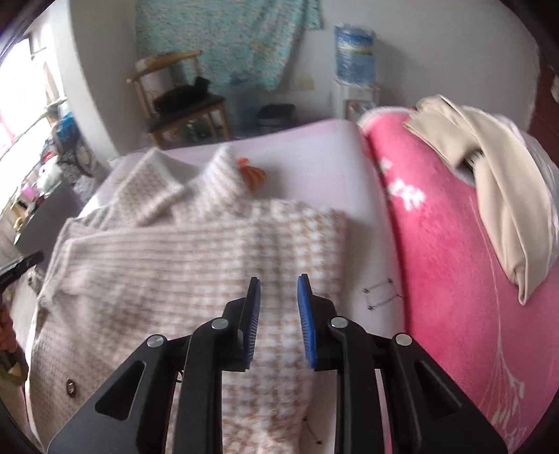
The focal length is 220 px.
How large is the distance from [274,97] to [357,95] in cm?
58.4

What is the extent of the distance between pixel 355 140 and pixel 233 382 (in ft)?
1.119

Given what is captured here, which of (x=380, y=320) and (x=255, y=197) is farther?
(x=255, y=197)

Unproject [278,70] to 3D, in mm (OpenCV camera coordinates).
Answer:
(6, -1082, 1153)

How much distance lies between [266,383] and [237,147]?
0.358 m

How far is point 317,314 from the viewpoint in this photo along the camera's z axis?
8.5cm

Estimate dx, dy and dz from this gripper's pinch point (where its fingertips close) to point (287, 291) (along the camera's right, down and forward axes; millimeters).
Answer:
(6, 7, 22)

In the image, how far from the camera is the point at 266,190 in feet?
0.882

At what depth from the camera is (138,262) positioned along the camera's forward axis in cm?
19.0

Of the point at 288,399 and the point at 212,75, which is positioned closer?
the point at 288,399

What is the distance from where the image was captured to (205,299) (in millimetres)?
157

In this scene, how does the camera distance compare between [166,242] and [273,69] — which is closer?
[166,242]

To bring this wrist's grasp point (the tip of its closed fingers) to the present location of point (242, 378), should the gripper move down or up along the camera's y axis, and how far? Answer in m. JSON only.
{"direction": "down", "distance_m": 0.059}

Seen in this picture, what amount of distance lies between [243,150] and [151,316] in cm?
29.4

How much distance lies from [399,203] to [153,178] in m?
0.330

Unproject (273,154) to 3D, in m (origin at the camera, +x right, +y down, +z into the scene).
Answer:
(-0.006, -0.118, 0.318)

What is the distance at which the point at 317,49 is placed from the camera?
41.48 inches

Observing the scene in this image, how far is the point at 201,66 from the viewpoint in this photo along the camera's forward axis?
116.4cm

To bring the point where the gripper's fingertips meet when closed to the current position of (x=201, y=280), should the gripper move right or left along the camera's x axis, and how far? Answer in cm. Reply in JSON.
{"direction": "left", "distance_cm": 6.5}

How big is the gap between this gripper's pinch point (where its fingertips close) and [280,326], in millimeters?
27

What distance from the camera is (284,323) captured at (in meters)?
0.135

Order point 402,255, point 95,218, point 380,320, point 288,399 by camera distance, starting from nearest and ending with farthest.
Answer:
point 288,399 < point 380,320 < point 402,255 < point 95,218

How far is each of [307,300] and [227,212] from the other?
16.3cm

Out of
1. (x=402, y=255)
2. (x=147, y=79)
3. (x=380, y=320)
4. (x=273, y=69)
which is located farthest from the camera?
(x=273, y=69)

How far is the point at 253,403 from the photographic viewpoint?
4.06 inches

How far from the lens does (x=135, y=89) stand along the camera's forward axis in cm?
104.6

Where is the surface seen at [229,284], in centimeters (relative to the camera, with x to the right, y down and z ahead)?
(-3.7, 4.1, 16.0)
